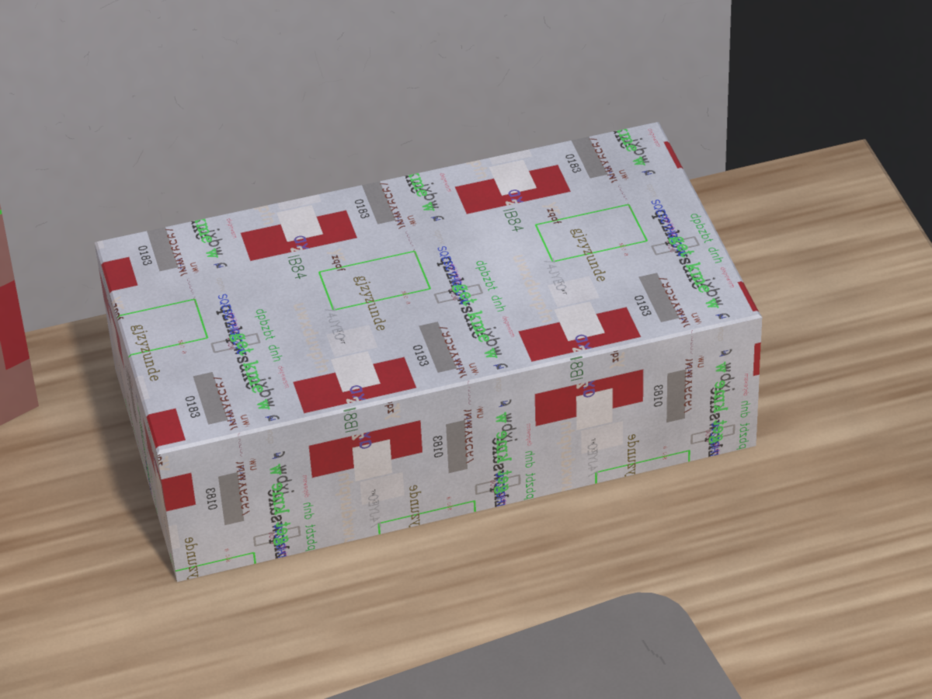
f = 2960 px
### Which has the larger depth value, the spot at pixel [182, 99] or the spot at pixel [262, 470]?
The spot at pixel [182, 99]

### Which has the larger depth value, the spot at pixel [467, 298] or the spot at pixel [713, 1]?
The spot at pixel [713, 1]

### Which has the larger depth value, the spot at pixel [498, 144] or the box @ [428, 347]?
The spot at pixel [498, 144]

### Which has the larger depth value, the spot at pixel [582, 306] or the spot at pixel [683, 159]?
The spot at pixel [683, 159]

### Let me check the distance from the spot at pixel [262, 470] to the box @ [428, 347]. Roughly is fine. Spell it out.
Sixty-one millimetres

### What's the spatial distance between the spot at pixel [713, 1] and the spot at pixel [683, 159]? Roughly is fine. Spell it out.
Seventy-nine millimetres

